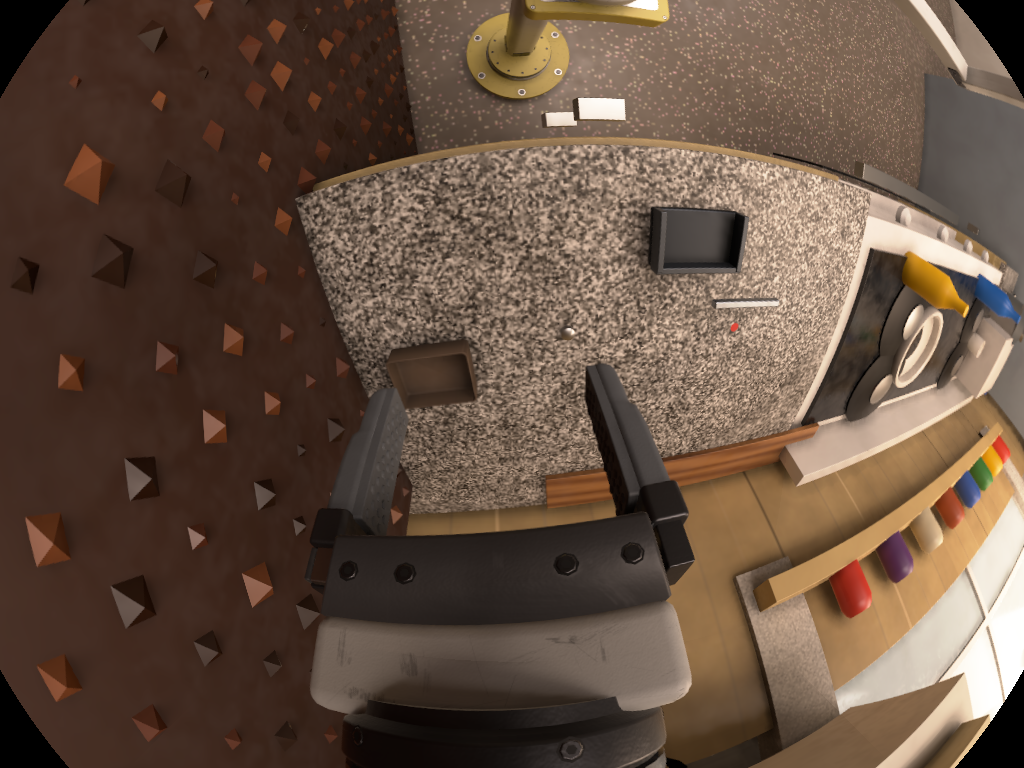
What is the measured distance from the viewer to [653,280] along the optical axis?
495mm

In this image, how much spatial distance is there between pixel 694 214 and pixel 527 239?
0.24m

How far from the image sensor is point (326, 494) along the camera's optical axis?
420 mm

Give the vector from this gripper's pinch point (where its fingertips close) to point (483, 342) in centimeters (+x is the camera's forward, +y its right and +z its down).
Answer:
(42.2, -3.7, -6.9)

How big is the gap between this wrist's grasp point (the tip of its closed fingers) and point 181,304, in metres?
0.29

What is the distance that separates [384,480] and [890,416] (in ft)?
5.16

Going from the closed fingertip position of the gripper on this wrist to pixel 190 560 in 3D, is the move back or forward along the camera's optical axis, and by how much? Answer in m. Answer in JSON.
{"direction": "forward", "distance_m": 0.044}

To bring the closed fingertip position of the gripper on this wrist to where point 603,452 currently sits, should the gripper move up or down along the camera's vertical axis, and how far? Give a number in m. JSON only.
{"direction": "down", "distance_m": 0.018}

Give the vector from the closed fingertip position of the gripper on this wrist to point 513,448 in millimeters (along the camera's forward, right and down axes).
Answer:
(587, 10, 129)

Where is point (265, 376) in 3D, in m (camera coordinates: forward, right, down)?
(0.326, -0.273, -0.008)

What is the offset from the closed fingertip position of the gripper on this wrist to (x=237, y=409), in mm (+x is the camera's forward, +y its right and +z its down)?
(144, -263, 22)

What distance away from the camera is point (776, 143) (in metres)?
1.02

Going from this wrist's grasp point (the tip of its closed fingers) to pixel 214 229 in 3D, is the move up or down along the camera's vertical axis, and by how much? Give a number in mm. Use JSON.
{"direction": "up", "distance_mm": 155}

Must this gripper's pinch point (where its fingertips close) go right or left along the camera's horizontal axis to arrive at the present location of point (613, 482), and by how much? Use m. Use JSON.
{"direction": "right", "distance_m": 0.036}

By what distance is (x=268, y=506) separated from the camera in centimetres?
29.5

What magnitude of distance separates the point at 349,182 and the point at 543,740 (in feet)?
1.69

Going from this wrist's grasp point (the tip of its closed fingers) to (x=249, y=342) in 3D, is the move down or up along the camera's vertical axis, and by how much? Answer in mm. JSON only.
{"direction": "up", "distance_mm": 47}

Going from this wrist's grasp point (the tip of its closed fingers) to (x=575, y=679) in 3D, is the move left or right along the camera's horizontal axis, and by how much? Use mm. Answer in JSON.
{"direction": "right", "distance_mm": 18}

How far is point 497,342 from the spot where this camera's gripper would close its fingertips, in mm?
429

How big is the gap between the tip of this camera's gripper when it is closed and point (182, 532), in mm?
283
